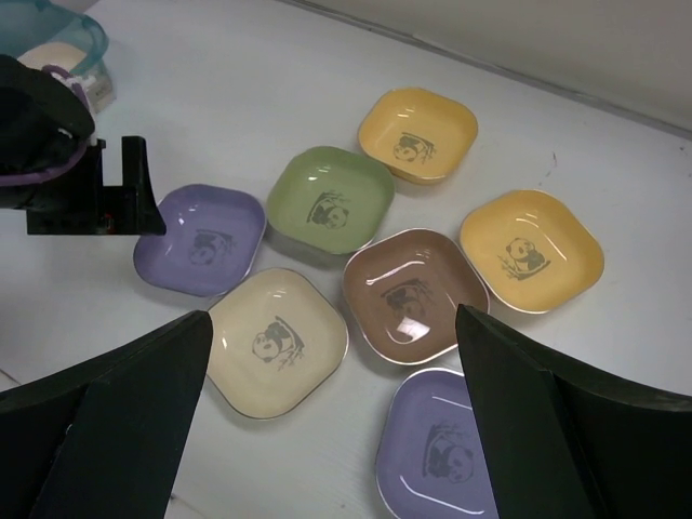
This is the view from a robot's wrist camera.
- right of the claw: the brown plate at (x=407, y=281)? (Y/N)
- Y
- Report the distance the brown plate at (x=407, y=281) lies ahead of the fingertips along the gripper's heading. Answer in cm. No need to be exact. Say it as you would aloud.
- twenty-two centimetres
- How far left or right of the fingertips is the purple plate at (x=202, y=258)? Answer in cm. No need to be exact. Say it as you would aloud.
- seventeen centimetres to the left
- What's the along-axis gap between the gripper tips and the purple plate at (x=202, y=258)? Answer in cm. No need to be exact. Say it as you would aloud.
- twenty-six centimetres
